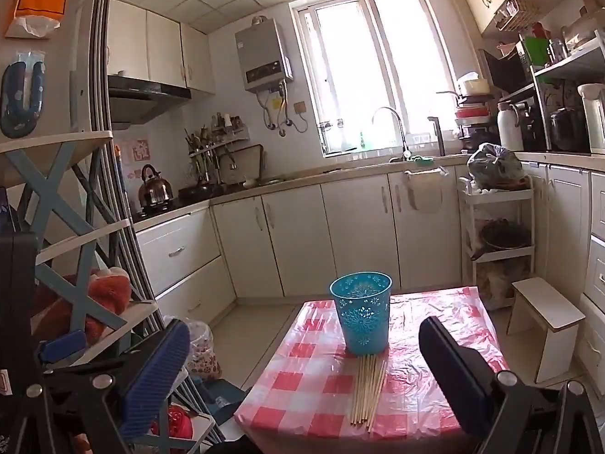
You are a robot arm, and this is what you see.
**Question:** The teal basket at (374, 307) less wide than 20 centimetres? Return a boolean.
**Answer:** true

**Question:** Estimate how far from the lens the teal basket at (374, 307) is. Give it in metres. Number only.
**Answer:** 0.542

